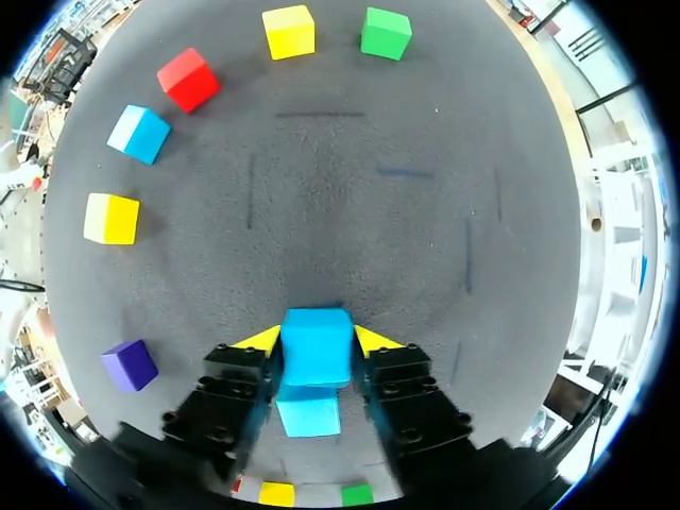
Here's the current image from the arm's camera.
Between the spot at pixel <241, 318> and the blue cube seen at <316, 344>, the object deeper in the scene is the spot at pixel <241, 318>.
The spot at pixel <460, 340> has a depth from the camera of 4.7 inches.
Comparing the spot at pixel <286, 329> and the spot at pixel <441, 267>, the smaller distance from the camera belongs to the spot at pixel <286, 329>.
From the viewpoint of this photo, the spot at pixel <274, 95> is 4.4 inches away.
